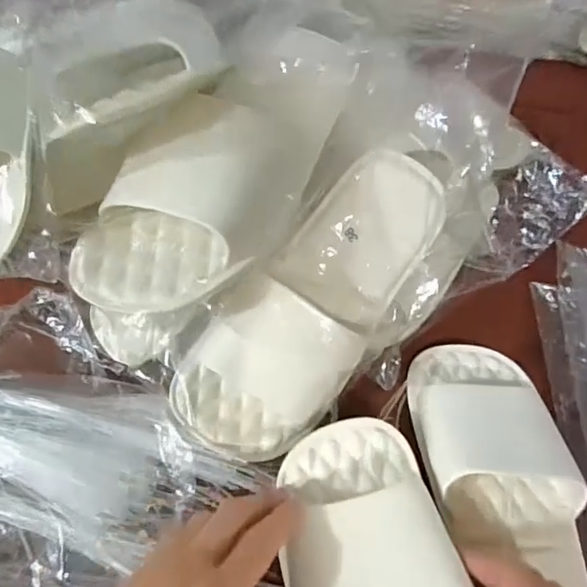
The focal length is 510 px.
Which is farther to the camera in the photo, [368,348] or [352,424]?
[368,348]

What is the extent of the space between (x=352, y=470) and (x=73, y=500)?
0.174 meters

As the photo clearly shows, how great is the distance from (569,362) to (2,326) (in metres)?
0.443

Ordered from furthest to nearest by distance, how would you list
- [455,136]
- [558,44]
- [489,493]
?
[558,44] → [455,136] → [489,493]

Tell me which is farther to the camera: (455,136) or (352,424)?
(455,136)

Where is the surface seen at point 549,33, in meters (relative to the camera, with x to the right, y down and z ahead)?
(0.351, -0.357, 0.692)

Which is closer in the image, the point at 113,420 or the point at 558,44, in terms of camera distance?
the point at 113,420

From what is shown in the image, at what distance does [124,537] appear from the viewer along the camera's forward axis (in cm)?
30.6

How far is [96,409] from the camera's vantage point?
34.4cm

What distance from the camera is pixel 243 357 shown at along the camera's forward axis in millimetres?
335

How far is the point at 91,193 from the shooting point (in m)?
0.339

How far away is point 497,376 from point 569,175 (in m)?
0.283

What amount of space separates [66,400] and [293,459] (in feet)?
0.531

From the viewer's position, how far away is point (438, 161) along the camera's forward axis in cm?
37.1

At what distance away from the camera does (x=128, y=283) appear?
296mm

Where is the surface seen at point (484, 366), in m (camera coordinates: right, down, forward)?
(0.148, 0.057, 0.392)

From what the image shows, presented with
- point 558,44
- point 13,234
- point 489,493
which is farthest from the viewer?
point 558,44

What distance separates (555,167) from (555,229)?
0.089 metres

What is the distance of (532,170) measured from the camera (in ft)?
1.774

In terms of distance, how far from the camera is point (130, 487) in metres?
0.317

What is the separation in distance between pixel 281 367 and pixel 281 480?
0.238ft

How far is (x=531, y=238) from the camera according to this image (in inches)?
18.78

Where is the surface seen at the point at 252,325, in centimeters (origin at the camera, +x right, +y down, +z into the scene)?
(-2.7, 2.1, 32.9)
